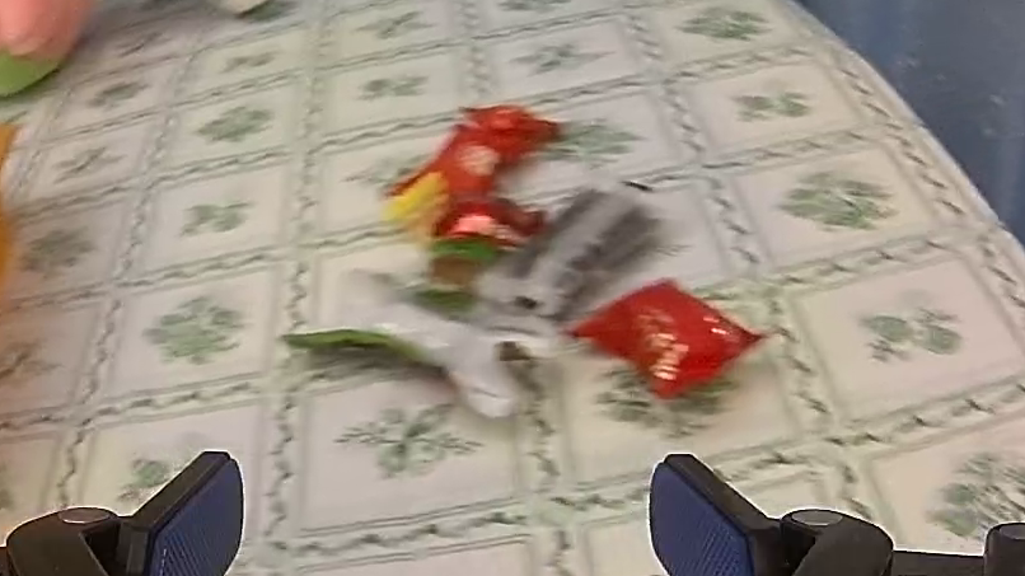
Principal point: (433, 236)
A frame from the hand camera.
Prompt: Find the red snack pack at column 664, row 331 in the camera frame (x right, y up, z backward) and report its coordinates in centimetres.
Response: (7.9, -3.1, -33.9)

